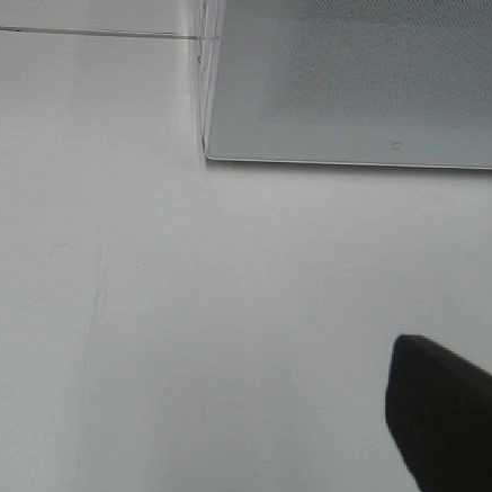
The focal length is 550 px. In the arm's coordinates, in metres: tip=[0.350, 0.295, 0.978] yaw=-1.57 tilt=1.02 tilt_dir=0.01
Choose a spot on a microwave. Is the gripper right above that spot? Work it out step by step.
Microwave: pixel (375, 79)
Going straight down, the gripper lands: below the image
Error right in the image ≈ 0.167 m
Error up in the image ≈ 0.334 m
Image right, in the arm's axes = (cos(yaw), sin(yaw)) = (cos(-1.57), sin(-1.57)) = (0.001, -1.000)
Image up, in the arm's axes = (-sin(yaw), cos(yaw)) = (1.000, 0.001)
Move = error right × image right + error up × image up = 0.167 × (0.001, -1.000) + 0.334 × (1.000, 0.001) = (0.334, -0.167) m
Goal = tip + move = (0.350, 0.295) + (0.334, -0.167) = (0.684, 0.128) m
Length of the move = √(0.334² + (-0.167)²) = 0.373 m
Lined up (within 0.02 m)? 0.373 ≥ 0.02, so no
